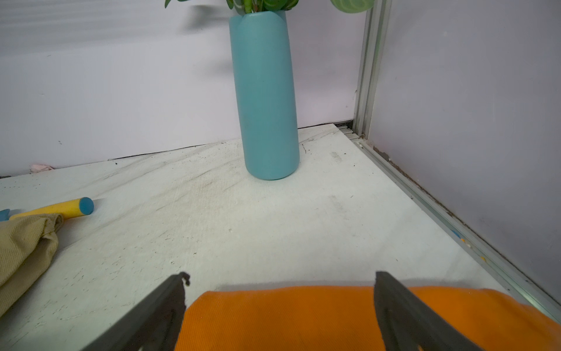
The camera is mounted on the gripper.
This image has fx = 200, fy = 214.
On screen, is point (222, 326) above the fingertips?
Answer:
No.
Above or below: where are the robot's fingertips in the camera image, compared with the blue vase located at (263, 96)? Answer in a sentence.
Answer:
The robot's fingertips appear below the blue vase located at (263, 96) in the camera image.
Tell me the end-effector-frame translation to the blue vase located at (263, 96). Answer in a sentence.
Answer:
Move 2.2 cm left, 5.4 cm up and 23.5 cm forward.
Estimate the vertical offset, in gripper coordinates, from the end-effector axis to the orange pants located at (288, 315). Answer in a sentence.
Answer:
It's 7.5 cm down.
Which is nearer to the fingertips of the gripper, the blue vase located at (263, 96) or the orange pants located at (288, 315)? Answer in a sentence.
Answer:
The orange pants, it's closer.
